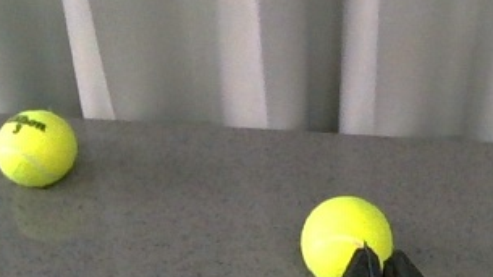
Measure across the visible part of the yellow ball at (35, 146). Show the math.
Physical size ≈ 6.7 cm
Endpoints: (35, 110), (35, 187)
Apparent size = 187 - 110 = 77 px
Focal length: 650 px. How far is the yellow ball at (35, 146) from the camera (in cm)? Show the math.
Distance from the camera = focal length · physical size / apparent size = 650 · 6.7 / 77 = 56.6 cm
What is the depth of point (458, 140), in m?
0.678
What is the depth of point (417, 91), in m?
0.663
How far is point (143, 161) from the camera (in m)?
0.630
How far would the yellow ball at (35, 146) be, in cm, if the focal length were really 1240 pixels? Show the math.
Distance from the camera = focal length · physical size / apparent size = 1240 · 6.7 / 77 = 107.9 cm
